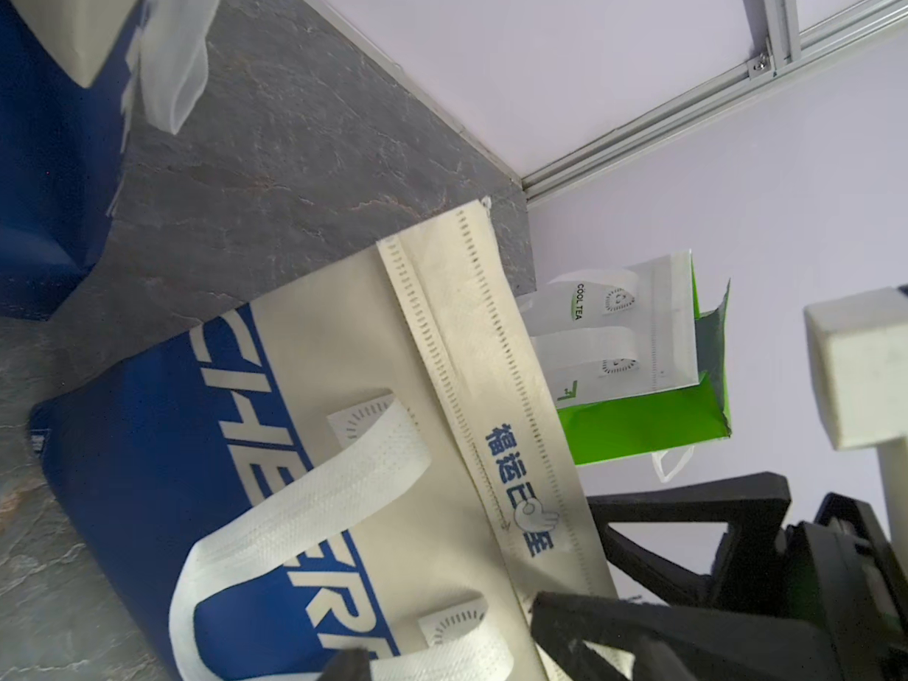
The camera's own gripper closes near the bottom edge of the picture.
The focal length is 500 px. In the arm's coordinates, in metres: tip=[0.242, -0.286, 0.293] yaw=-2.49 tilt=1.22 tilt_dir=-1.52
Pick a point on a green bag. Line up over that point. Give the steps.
Green bag: pixel (651, 423)
Where the gripper would land: (5, 649)
Offset right in the picture ≈ 0.267 m
Offset up in the picture ≈ 0.139 m
Picture right, in the arm's axes = (cos(yaw), sin(yaw)) = (cos(-2.49), sin(-2.49)) = (-0.795, -0.606)
Picture up, in the arm's axes = (-sin(yaw), cos(yaw)) = (0.606, -0.795)
Move = offset right * picture right + offset up * picture up = 0.267 * (-0.795, -0.606) + 0.139 * (0.606, -0.795) = (-0.128, -0.272) m
Goal = tip + move = (0.242, -0.286) + (-0.128, -0.272) = (0.114, -0.558) m
Length of the move = sqrt((-0.128)^2 + (-0.272)^2) = 0.301 m
Lined up before the move (within 0.02 m)? 0.301 >= 0.02, so no
